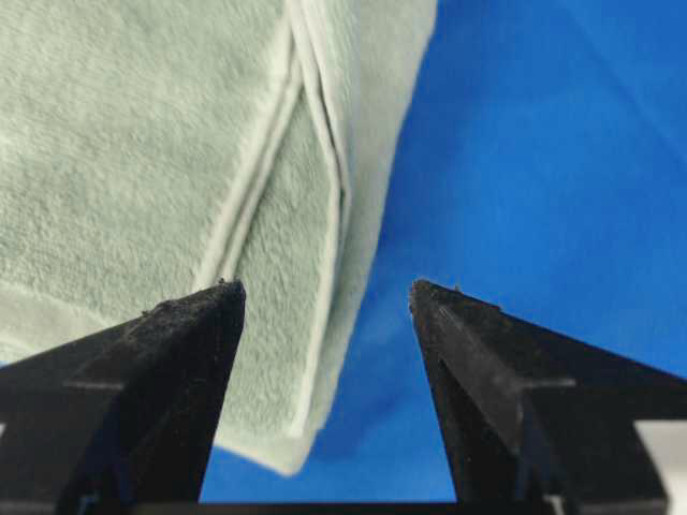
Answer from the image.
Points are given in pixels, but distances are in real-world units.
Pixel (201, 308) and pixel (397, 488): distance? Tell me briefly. Straight line: 188 millimetres.
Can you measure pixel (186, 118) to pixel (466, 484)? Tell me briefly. Straight line: 158 millimetres.
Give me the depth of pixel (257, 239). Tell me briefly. Somewhere near 230 millimetres.
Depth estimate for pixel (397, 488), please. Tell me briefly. Maybe 287 millimetres.
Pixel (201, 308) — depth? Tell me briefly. About 127 millimetres from the camera.
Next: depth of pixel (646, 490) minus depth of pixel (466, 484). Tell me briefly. Depth difference is -40 millimetres.
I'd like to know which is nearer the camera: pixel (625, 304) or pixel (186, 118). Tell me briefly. The nearer one is pixel (186, 118).
